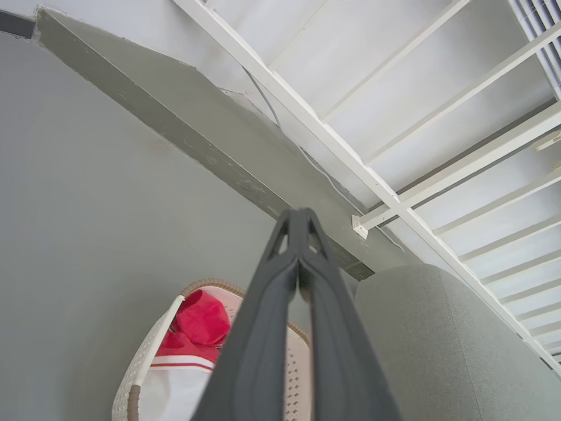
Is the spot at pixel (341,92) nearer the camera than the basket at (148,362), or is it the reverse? the basket at (148,362)
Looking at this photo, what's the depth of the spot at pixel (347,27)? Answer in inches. roughly 32.4in
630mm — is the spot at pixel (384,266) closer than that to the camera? no
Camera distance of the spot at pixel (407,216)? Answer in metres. roughly 0.942m
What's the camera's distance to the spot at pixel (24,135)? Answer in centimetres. roughly 48.6cm
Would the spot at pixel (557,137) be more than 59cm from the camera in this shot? yes
